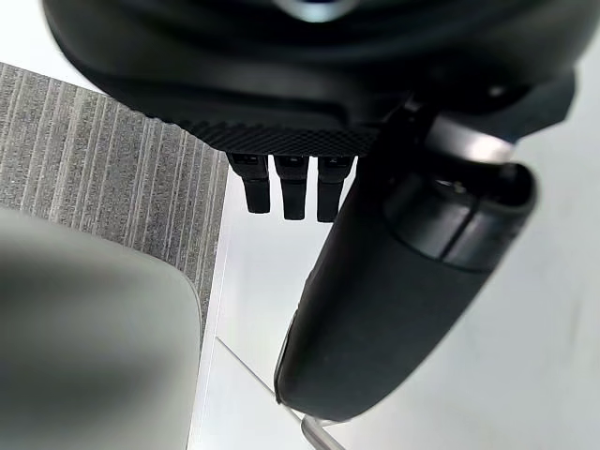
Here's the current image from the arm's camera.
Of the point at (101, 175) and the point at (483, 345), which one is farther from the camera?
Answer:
It would be the point at (101, 175).
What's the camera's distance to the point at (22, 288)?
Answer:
Around 0.103 m.
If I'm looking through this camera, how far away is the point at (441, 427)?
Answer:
Depth: 0.148 m.
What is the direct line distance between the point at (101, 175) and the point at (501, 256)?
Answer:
I'd say 0.648 m.
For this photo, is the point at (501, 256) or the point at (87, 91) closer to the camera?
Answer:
Looks like the point at (501, 256).
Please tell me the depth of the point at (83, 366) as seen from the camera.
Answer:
Around 0.103 m.
